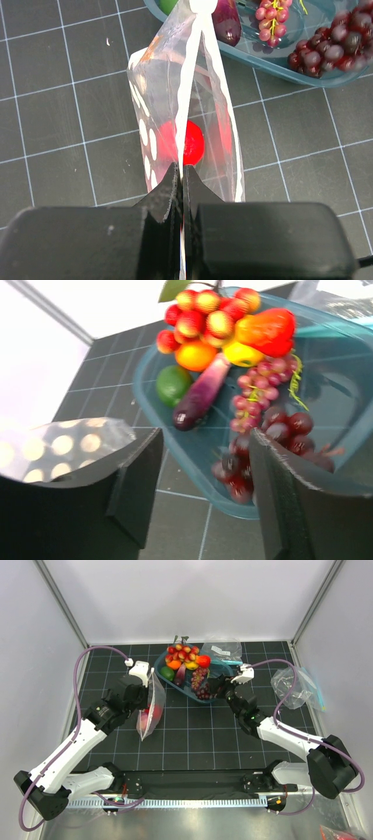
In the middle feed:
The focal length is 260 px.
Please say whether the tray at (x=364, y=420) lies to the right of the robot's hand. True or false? true
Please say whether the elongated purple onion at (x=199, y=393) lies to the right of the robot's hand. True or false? false
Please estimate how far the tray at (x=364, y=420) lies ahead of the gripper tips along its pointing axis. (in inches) about 2.1 inches
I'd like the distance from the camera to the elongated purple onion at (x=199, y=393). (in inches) about 14.9 inches
